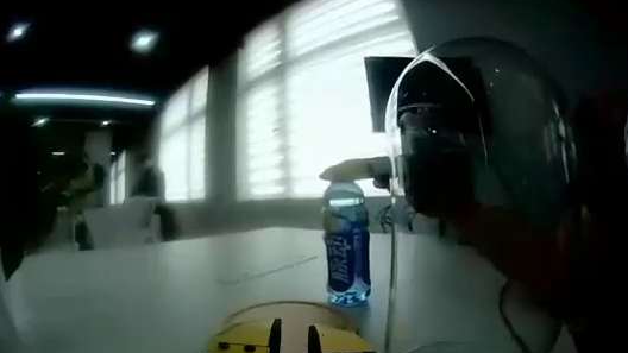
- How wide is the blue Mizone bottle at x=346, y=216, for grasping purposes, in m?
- It measures about 0.064 m.
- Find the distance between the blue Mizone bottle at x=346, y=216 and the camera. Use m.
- About 0.350 m from the camera.
